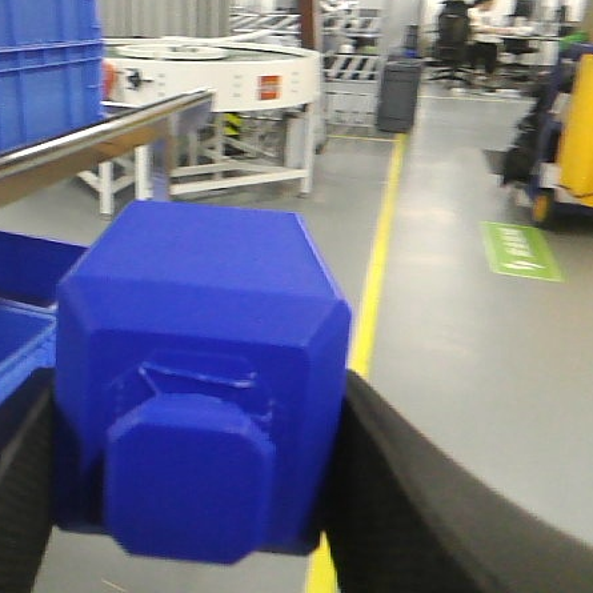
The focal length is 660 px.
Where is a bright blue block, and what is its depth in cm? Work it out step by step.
Pixel: (204, 319)
Opposite edges: (59, 370), (341, 395)
Apparent span = sqrt((341 - 59)**2 + (395 - 370)**2) = 283 px
Actual span ~ 4.5 cm
Distance from the camera = focal length * actual span / apparent span = 660 * 4.5 / 283 = 10.5 cm
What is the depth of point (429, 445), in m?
0.100
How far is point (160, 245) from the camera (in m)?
0.125
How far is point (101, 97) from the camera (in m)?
1.180
